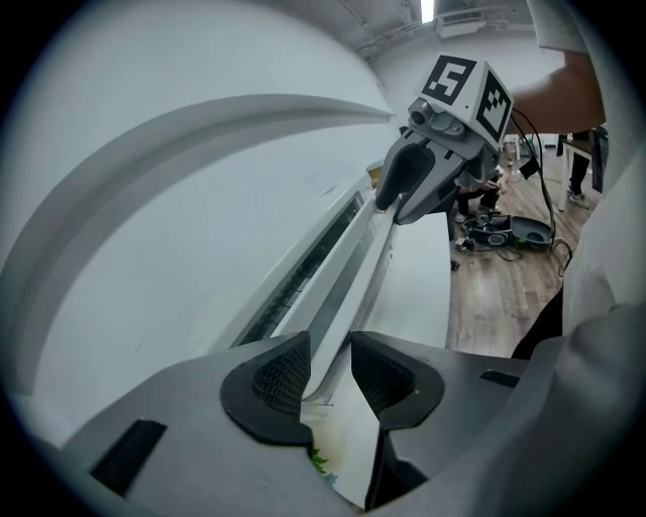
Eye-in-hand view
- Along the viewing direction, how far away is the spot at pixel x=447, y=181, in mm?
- 119 mm
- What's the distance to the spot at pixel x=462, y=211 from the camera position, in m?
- 1.324 m
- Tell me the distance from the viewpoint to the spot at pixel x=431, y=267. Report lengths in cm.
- 36.1 cm
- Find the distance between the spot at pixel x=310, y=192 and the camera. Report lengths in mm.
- 817 mm
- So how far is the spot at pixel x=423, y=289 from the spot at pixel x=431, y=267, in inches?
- 3.0 in
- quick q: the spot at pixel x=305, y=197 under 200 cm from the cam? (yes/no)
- yes
